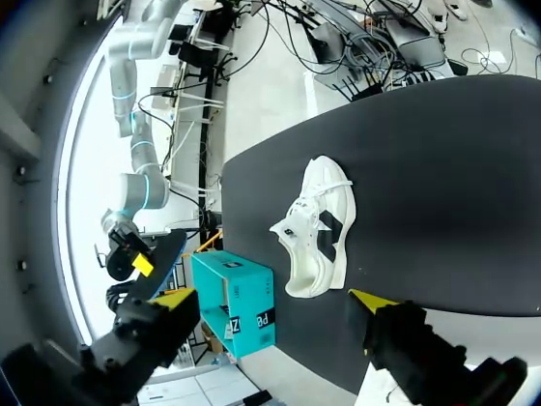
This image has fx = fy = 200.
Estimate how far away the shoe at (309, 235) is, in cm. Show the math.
True size ≈ 28.1 cm
Opposite edges: (300, 297), (323, 155)
Apparent size = √((323 − 300)² + (297 − 155)²) = 144 px
Depth = focal length × true size / apparent size = 200 × 28.1 / 144 = 39.0 cm
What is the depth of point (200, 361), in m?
2.837
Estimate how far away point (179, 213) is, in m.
3.037
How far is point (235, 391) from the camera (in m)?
2.232
